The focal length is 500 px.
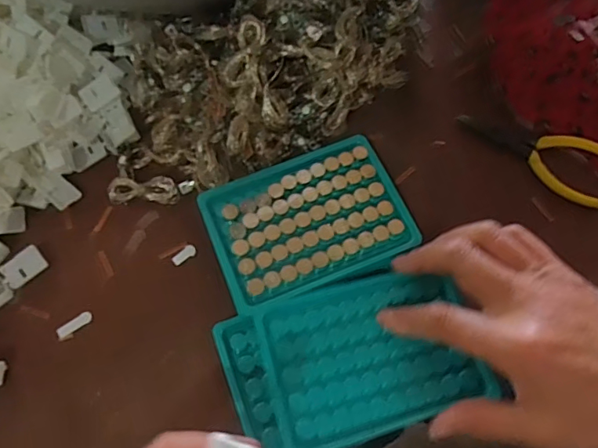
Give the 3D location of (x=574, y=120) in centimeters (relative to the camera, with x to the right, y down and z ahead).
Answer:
(21.9, -8.2, 39.1)

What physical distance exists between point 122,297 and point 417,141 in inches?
9.98

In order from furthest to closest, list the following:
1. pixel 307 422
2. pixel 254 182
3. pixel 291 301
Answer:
pixel 254 182 > pixel 291 301 > pixel 307 422

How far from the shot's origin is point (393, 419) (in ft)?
0.976

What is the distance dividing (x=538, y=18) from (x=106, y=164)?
383 mm

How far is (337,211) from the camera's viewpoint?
0.344 meters

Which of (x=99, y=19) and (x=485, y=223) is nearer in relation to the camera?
(x=485, y=223)

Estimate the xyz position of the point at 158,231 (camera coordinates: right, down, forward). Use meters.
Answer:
(-0.103, 0.006, 0.367)

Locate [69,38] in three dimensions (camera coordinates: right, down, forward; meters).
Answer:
(-0.175, -0.141, 0.378)

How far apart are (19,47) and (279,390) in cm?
30.6

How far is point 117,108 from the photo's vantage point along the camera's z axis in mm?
381

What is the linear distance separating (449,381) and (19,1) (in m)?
0.409

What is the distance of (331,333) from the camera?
316mm

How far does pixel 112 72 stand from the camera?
0.396 metres

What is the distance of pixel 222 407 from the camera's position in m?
0.325

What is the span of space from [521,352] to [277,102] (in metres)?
0.230

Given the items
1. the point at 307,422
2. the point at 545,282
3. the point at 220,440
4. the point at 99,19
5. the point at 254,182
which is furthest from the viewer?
the point at 99,19

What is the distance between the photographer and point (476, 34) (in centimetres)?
43.0

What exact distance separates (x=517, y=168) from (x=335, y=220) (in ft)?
0.511

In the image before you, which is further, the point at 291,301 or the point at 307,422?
the point at 291,301

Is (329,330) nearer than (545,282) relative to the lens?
No

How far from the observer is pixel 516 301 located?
257mm

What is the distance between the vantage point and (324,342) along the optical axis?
12.32 inches
